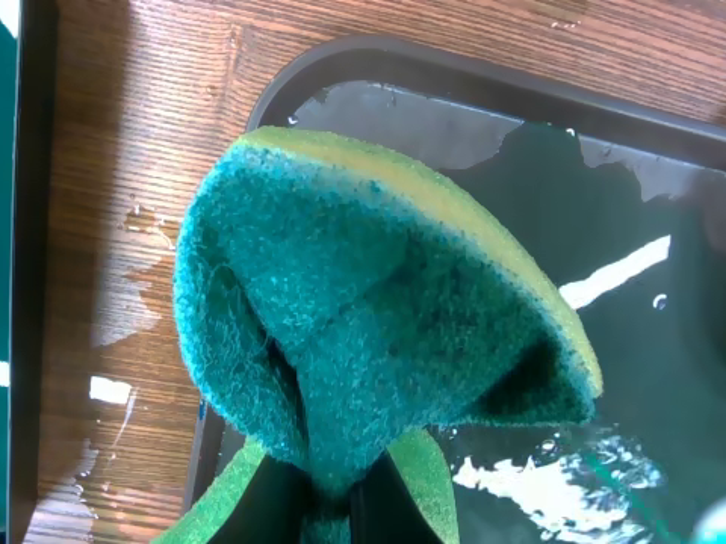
Input: Find the distance between the sponge at pixel (360, 316) and the camera.
a. 2.9 in b. 1.7 in c. 1.0 in d. 0.5 in
Output: a. 2.9 in
Input: From the camera's viewpoint, is the spot at (15, 324) closer in than the spot at (398, 511)?
a. Yes b. No
Output: b. No
Input: Estimate the true distance between the spot at (15, 324) and the sponge at pixel (360, 316).
a. 6.6 in b. 3.2 in c. 4.6 in
Output: a. 6.6 in
